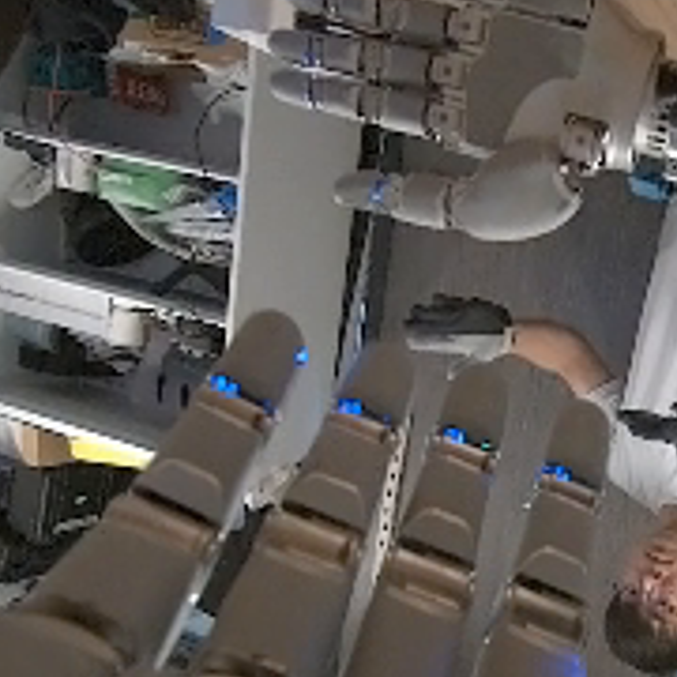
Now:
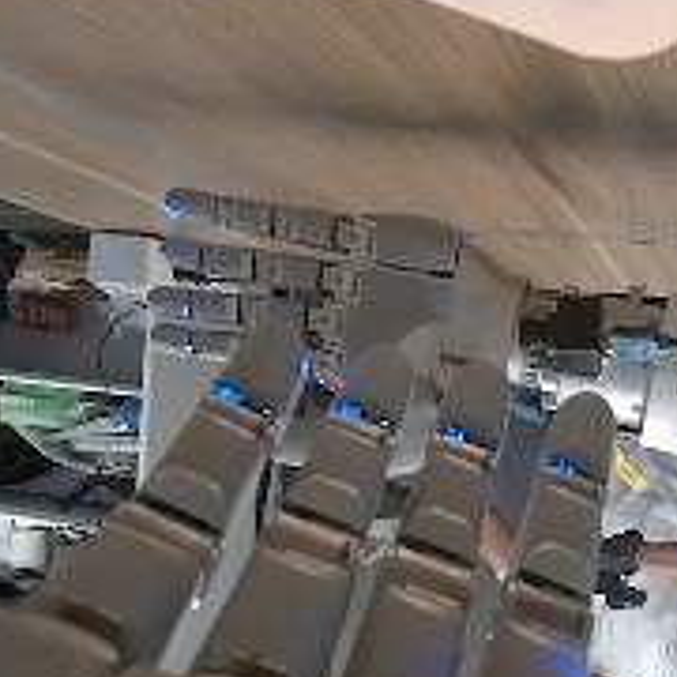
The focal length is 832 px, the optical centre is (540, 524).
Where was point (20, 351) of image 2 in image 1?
[119, 128]
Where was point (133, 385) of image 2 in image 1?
[229, 171]
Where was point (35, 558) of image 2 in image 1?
[132, 339]
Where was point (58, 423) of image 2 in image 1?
[156, 204]
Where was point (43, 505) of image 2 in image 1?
[140, 289]
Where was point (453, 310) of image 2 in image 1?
[582, 64]
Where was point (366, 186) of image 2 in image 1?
out of view
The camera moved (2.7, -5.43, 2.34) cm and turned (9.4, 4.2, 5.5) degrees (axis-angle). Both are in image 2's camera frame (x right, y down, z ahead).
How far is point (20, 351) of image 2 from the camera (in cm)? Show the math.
In image 1: (119, 128)
Lens distortion: small, but non-square pixels can throw off triangulation
Depth ≈ 202.9 cm
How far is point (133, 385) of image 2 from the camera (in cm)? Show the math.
In image 1: (229, 171)
Lens distortion: small, but non-square pixels can throw off triangulation
Depth ≈ 186.6 cm
